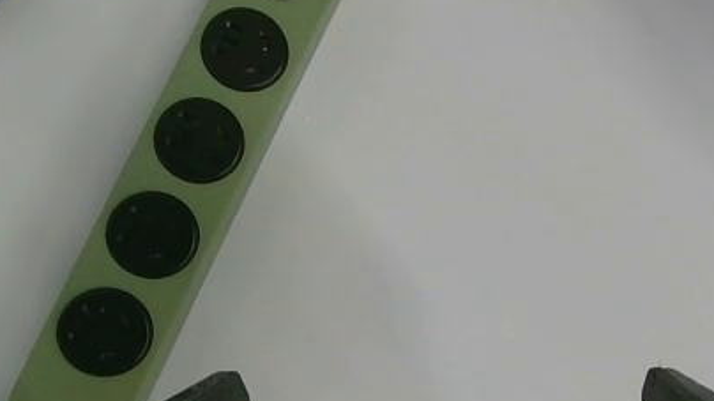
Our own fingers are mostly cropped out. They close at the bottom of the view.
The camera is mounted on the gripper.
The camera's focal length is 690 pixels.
the green power strip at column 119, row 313 left/right of gripper: Left
the green power strip depth along approach from the jaw tips: 10 centimetres
